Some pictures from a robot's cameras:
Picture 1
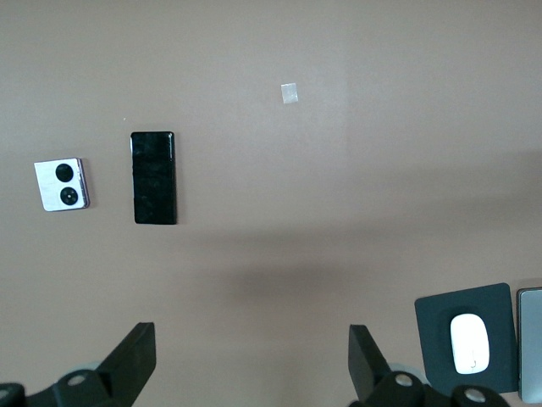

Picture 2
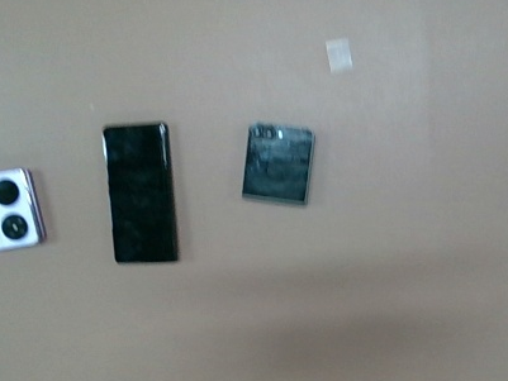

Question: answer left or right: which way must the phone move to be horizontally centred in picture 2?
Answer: right

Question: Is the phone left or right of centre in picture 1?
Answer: left

